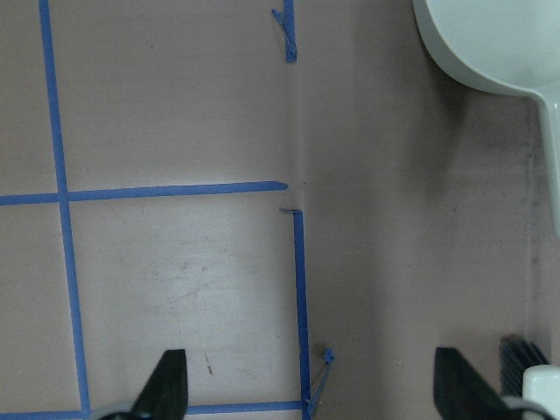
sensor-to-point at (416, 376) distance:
43.6 cm
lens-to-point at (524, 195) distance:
41.7 cm
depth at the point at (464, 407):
12.1 cm
